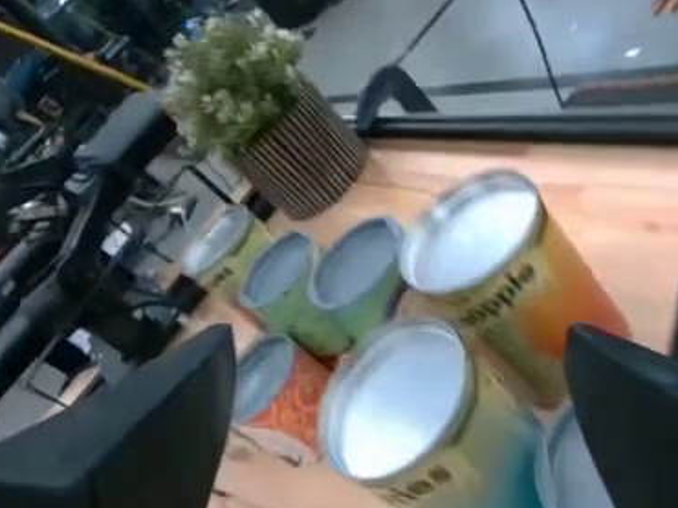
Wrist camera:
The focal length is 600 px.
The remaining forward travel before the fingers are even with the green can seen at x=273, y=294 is 0.241 meters.
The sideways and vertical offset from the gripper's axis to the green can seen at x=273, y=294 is 0.059 meters to the left and 0.105 meters down.
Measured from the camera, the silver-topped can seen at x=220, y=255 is 0.429 meters away.
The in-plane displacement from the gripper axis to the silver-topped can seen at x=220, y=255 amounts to 0.105 meters to the left and 0.104 meters down.
